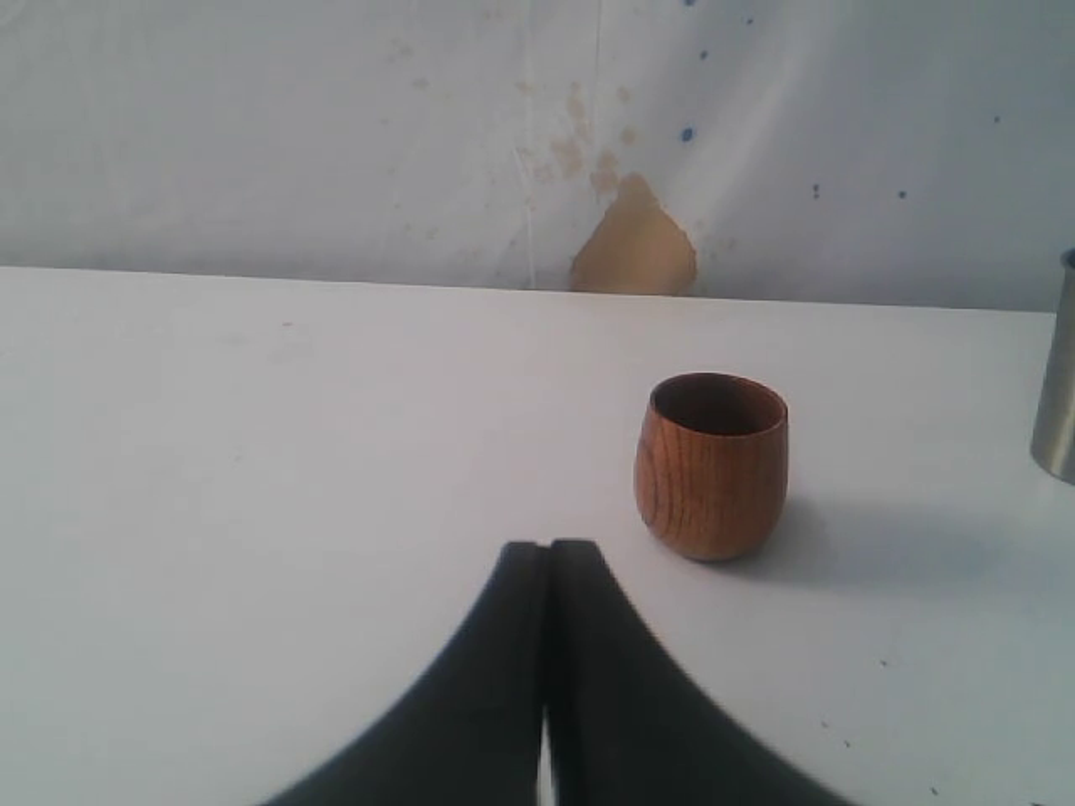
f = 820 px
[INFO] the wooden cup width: 7.2cm
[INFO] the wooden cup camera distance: 38.1cm
